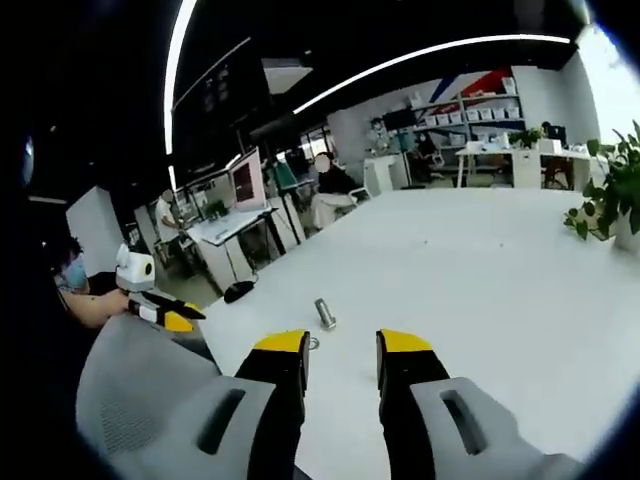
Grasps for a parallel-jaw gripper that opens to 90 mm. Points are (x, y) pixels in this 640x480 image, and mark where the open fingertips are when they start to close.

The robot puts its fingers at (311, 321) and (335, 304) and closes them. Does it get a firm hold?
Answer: Yes

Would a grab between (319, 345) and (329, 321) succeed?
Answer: No

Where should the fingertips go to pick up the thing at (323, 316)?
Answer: [[320, 324], [331, 303]]

